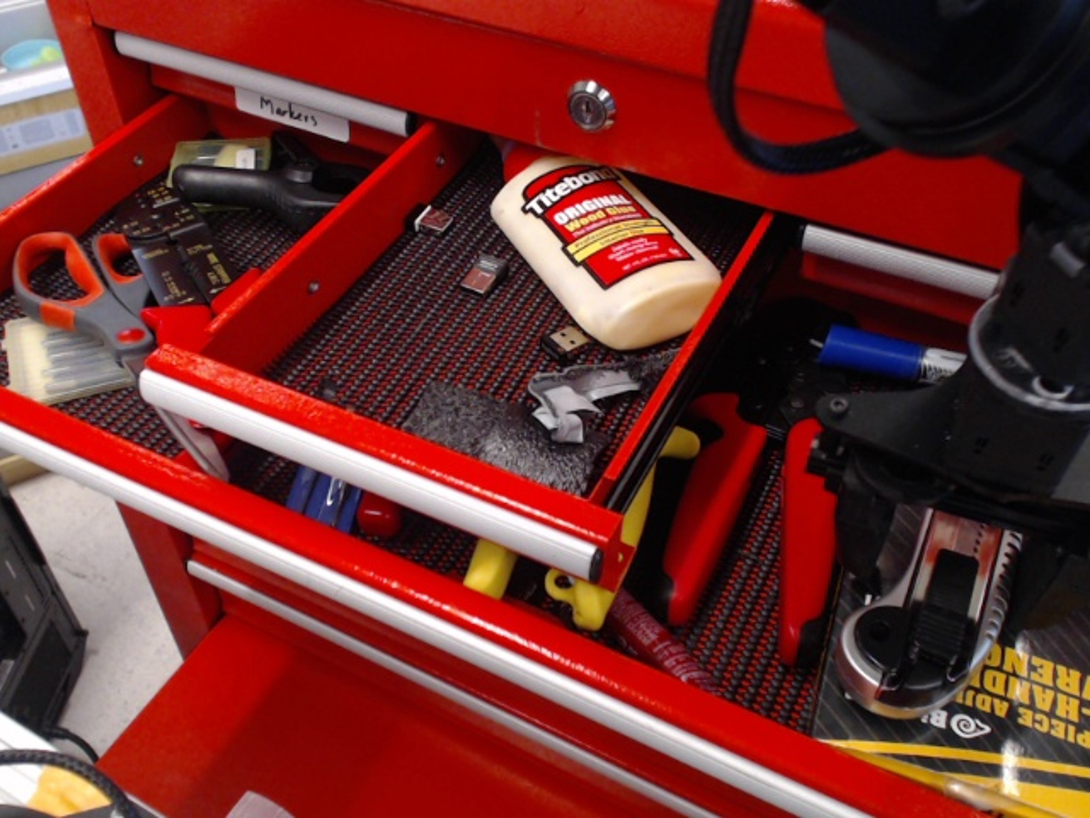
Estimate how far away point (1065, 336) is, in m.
0.230
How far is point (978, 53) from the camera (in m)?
0.141
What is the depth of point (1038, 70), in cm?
13.9
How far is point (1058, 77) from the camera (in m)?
0.139
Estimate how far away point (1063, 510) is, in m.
0.295
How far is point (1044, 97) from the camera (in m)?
0.140
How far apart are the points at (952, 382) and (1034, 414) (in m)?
0.060
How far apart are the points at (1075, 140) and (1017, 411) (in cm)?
9.0
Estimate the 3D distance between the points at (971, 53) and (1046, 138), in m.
0.036
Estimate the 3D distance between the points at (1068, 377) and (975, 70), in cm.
11.7
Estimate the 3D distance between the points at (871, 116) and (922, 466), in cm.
15.0
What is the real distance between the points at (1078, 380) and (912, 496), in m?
0.080
